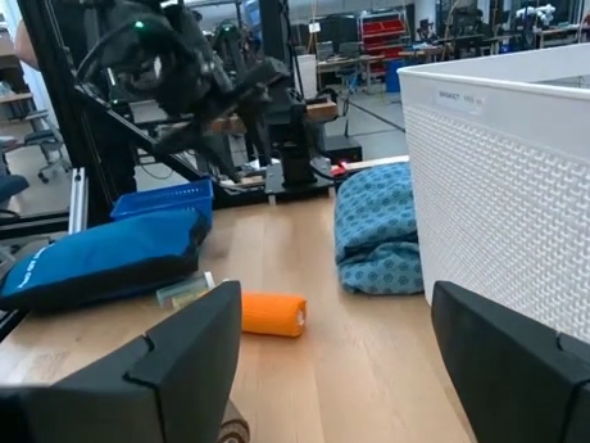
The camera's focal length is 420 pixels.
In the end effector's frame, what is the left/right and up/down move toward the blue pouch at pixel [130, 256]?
20.9 centimeters to the left and 13.9 centimeters down
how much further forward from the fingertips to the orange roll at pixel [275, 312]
23.0 centimeters
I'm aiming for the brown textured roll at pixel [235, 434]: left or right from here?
left
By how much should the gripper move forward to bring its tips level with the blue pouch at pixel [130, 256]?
33.5 centimeters
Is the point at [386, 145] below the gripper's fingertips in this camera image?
no
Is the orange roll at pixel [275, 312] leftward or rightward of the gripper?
left
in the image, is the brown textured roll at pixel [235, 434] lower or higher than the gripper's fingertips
lower
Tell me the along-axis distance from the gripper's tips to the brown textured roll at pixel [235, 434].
10.4 centimeters
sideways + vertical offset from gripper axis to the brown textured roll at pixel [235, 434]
5.4 centimeters to the left and 15.9 centimeters down
